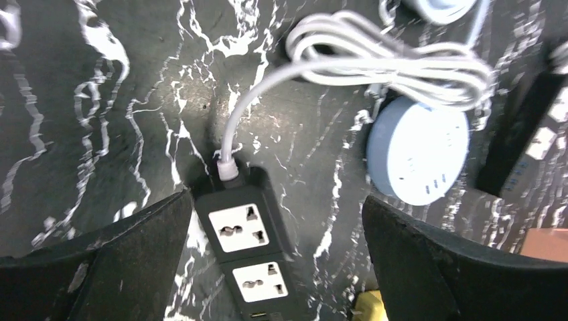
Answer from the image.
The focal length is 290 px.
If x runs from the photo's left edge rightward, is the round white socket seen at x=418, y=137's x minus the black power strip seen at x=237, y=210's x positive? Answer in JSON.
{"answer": "yes"}

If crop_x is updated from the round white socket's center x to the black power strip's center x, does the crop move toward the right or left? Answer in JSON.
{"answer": "left"}

